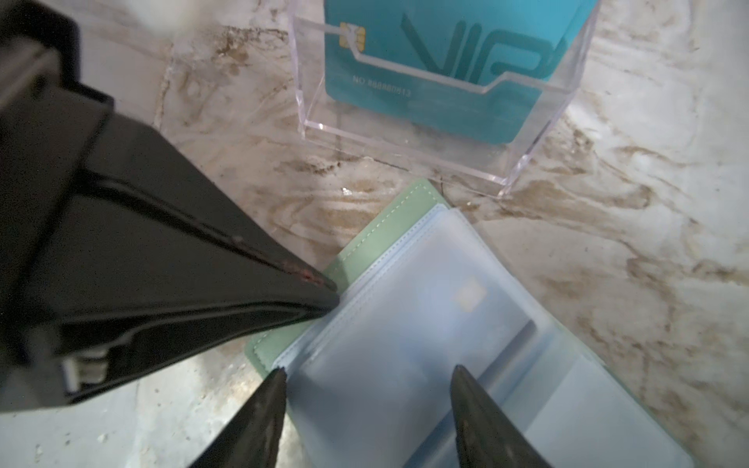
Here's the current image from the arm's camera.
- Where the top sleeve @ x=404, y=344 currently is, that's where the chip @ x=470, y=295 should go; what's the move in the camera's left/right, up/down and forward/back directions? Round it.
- 3 cm to the left, 2 cm down and 0 cm back.
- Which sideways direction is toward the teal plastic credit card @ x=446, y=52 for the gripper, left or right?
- Right.
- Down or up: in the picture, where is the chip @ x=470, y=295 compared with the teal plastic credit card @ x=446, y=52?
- Down.
